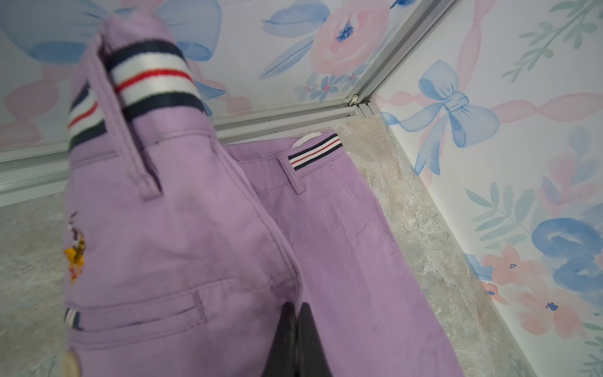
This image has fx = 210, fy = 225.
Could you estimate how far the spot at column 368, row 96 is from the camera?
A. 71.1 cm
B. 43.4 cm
B
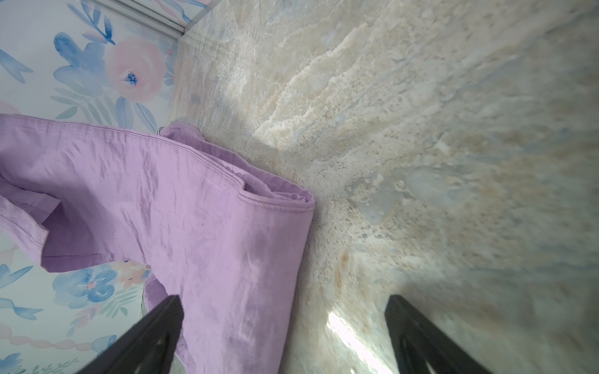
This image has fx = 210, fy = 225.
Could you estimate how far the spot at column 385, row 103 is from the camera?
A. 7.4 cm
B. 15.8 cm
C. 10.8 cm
C
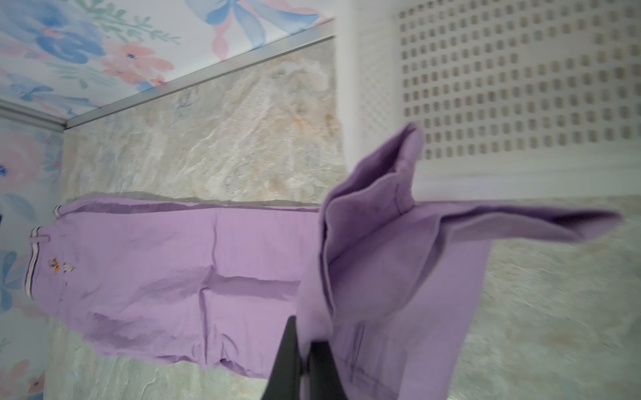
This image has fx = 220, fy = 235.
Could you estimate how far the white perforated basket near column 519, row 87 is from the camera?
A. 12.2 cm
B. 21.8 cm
B
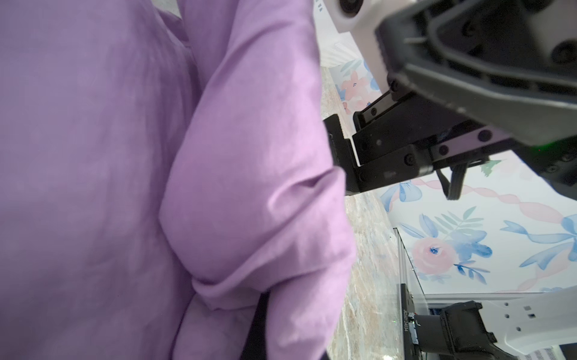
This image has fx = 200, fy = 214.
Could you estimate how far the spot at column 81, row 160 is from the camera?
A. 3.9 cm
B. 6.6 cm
B
